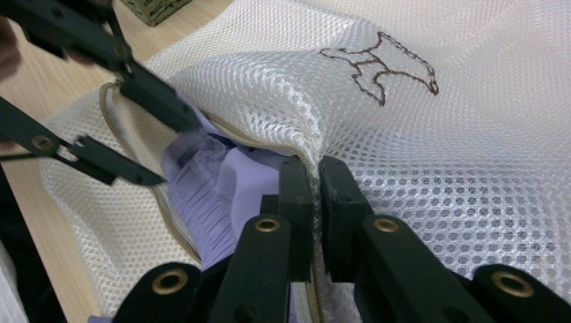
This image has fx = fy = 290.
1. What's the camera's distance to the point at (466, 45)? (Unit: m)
About 0.237 meters
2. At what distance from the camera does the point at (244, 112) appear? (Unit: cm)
About 13.1 centimeters
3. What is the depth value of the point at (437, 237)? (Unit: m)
About 0.099 meters
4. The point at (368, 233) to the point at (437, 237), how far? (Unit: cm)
About 4.8 centimeters
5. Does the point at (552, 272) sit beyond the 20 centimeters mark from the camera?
No
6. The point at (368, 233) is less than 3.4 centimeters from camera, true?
No
